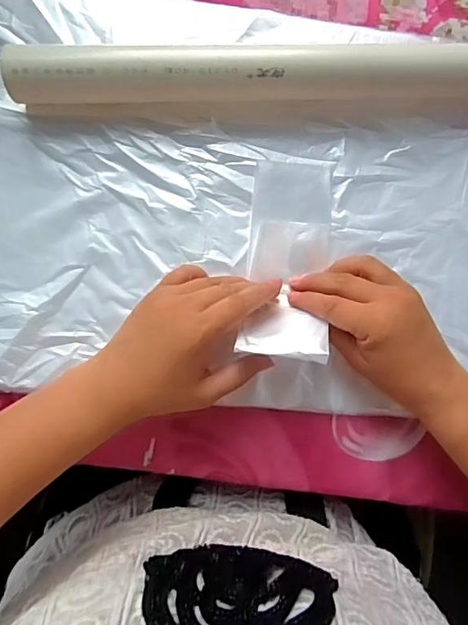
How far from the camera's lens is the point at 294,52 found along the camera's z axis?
12.79 inches

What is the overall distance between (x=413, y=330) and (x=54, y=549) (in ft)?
1.112

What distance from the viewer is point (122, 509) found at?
0.416 meters

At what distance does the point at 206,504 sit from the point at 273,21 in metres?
0.396

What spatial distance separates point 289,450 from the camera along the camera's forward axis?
1.242ft

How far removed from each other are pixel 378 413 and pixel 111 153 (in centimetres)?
28.9

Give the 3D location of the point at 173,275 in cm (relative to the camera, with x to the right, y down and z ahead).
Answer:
(-4.0, -2.9, 34.5)

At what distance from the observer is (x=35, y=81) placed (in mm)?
333

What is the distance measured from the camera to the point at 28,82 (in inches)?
13.10

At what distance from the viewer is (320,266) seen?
1.192 feet

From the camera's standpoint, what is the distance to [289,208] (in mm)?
364

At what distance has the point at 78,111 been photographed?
35.8cm

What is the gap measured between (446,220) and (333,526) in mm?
267

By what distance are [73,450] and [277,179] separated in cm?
23.8

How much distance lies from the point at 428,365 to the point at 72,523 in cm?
32.5

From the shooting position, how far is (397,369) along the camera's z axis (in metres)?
0.311

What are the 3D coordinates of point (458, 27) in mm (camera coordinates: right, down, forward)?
(193, -244, 359)

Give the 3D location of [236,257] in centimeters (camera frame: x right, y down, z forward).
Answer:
(0.5, -4.6, 36.7)
